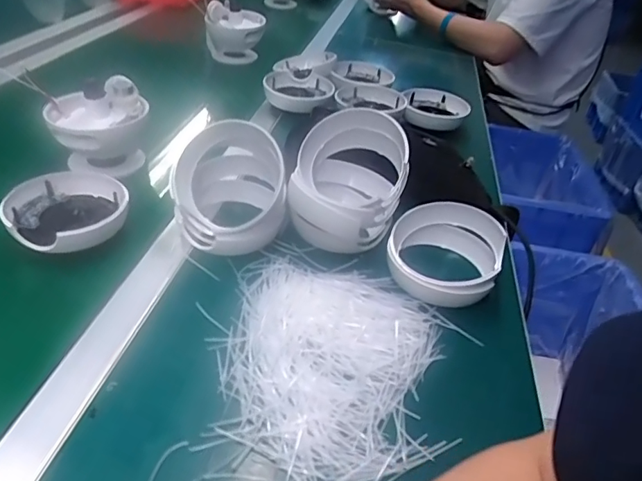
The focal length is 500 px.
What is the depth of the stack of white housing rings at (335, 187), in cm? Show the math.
Endpoints: (348, 107), (348, 253)
True size ≈ 16.2 cm
Apparent size = 253 − 107 = 146 px
Distance from the camera = focal length × true size ÷ apparent size = 500 × 16.2 ÷ 146 = 55.5 cm
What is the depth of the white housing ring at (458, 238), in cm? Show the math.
Endpoints: (386, 250), (504, 250)
True size ≈ 12.6 cm
Apparent size = 504 − 386 = 118 px
Distance from the camera = focal length × true size ÷ apparent size = 500 × 12.6 ÷ 118 = 53.4 cm
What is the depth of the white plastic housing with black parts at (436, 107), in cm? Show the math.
Endpoints: (404, 96), (470, 106)
True size ≈ 11.7 cm
Apparent size = √((470 − 404)² + (106 − 96)²) = 67 px
Distance from the camera = focal length × true size ÷ apparent size = 500 × 11.7 ÷ 67 = 87.3 cm
